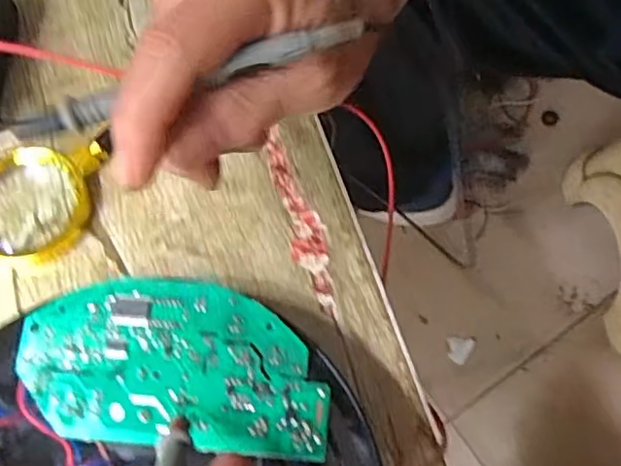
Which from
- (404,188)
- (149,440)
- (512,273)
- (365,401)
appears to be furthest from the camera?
(512,273)

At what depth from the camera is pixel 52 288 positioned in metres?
0.345

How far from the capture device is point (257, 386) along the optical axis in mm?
286

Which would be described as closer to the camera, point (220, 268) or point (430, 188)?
point (220, 268)

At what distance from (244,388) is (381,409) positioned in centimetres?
7.6

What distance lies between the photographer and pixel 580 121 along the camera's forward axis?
91.5 centimetres

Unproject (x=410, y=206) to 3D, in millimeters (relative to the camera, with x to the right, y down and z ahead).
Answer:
(128, -34, 793)

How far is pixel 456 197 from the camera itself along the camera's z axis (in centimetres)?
82.5

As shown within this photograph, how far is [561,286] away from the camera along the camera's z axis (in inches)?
32.71

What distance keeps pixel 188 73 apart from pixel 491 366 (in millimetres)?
685

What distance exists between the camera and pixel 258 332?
0.957 feet

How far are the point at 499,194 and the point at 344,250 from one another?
1.933 ft

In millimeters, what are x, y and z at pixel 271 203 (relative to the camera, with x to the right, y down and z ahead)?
(-22, -17, 355)

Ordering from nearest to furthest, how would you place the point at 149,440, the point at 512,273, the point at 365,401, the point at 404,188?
the point at 149,440
the point at 365,401
the point at 404,188
the point at 512,273

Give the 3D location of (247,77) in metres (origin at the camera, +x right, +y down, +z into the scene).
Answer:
(-0.023, -0.056, 0.223)

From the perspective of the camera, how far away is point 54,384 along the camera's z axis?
0.291m

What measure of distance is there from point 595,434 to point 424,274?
0.916 feet

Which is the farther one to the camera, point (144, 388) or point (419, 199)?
point (419, 199)

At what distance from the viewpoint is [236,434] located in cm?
28.2

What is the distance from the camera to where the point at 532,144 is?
3.052ft

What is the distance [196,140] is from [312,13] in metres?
0.064

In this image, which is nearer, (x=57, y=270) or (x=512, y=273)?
(x=57, y=270)

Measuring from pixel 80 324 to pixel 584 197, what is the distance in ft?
2.363
